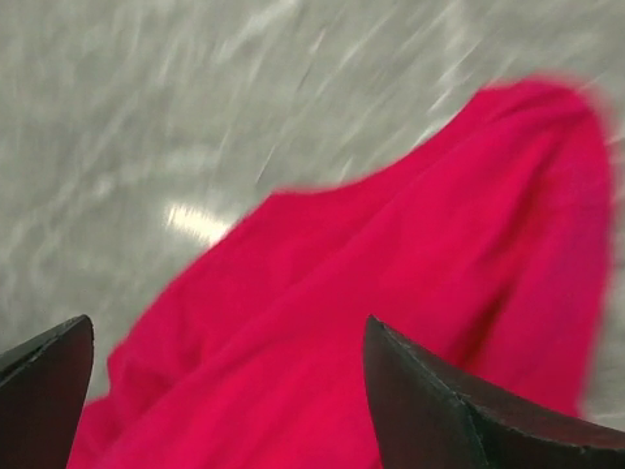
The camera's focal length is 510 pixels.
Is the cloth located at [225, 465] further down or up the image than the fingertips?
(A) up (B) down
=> (B) down
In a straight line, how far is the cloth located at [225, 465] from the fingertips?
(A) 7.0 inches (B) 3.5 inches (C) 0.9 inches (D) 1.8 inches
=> (A) 7.0 inches
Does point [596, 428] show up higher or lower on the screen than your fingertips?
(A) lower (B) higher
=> (A) lower
